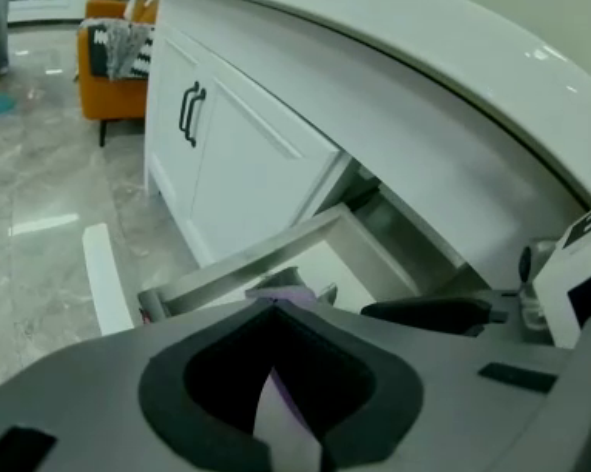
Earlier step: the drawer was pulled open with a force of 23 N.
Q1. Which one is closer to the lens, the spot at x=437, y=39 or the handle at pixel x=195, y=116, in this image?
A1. spot at x=437, y=39

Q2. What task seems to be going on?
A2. Putting something in or taking it from a drawer

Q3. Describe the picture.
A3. A gripper reaches over an open drawer in a white cabinet with dark handles, with an orange chair on a shiny grey floor in the background.

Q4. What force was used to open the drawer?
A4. 23 N

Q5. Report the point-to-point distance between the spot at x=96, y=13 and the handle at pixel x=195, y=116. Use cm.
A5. 222.3

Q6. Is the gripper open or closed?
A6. The gripper's jaws look closed or nearly closed at the tip.

